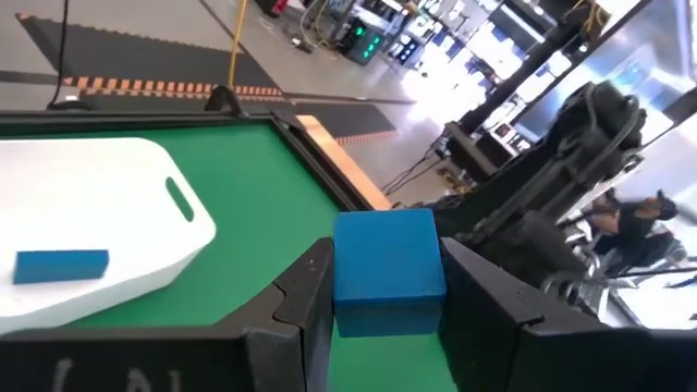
Input: Which one is more distant from the lens: the surface at column 364, row 107 or the blue block near column 388, row 267? Reply in plain English.
Output: The surface at column 364, row 107 is the more distant one.
Input: Judge whether the surface at column 111, row 89 lies more than 100 inches away from the camera. True or false?
Output: False
Input: I'd like the distance from the camera to the surface at column 253, row 254. Reply in plain English.
Output: That's 17.8 inches.
Input: How far away from the viewer does the surface at column 463, row 163 sit? Reply in plain English.
Output: Somewhere near 41.0 inches.
Input: Find the real distance, not the image one, between the blue block near column 388, row 267 and the surface at column 523, row 127. Reply in plain English.
Output: approx 36.9 inches
Input: Could you estimate how much farther the surface at column 401, row 100 is from the camera than the surface at column 45, row 297? Reply in plain English.
Output: Roughly 170.6 inches.
Input: Estimate the distance from the camera to the surface at column 523, row 127. Reply in plain English.
Output: The camera is 35.5 inches from the surface at column 523, row 127.
